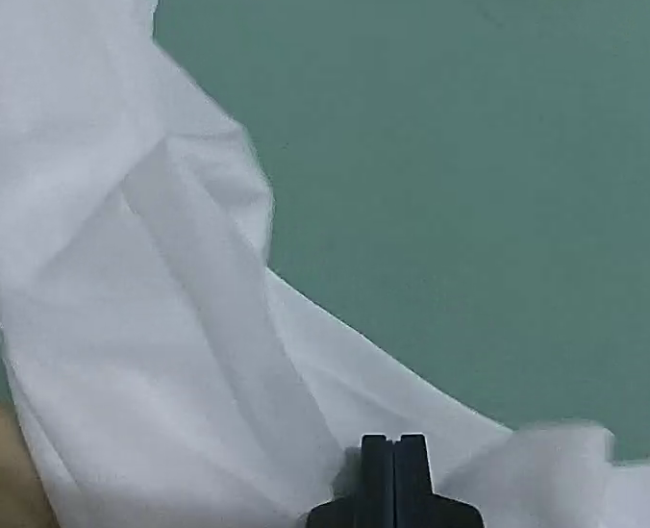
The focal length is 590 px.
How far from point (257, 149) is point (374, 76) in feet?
0.176

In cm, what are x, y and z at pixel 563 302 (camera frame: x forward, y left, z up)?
(14.5, -6.2, -1.0)

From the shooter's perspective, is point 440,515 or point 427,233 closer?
point 440,515

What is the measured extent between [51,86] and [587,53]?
0.209 metres

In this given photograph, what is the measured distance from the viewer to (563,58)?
0.220 meters

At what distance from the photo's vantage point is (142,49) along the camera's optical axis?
171 mm

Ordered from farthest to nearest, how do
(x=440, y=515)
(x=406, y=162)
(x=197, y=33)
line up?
1. (x=197, y=33)
2. (x=406, y=162)
3. (x=440, y=515)

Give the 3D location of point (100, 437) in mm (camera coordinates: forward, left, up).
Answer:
(103, 43, -32)

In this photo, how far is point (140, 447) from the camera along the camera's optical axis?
10.4cm

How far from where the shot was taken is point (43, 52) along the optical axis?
0.519 feet

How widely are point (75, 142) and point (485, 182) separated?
11.4 centimetres

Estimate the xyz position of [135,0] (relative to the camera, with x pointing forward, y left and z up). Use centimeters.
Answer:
(18.8, 6.9, 9.3)

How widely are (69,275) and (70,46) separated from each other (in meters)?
0.084

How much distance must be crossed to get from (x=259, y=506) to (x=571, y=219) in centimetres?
12.0

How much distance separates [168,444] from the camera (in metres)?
0.105

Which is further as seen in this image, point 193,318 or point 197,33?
point 197,33

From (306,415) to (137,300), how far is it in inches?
1.66

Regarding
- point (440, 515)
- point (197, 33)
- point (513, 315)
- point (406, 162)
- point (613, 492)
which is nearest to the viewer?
point (440, 515)

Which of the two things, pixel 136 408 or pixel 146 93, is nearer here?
pixel 136 408

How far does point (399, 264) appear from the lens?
144 millimetres

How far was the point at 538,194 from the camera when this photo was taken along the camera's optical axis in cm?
16.7

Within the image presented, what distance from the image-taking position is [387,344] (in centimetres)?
13.1

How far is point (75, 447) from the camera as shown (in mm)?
101
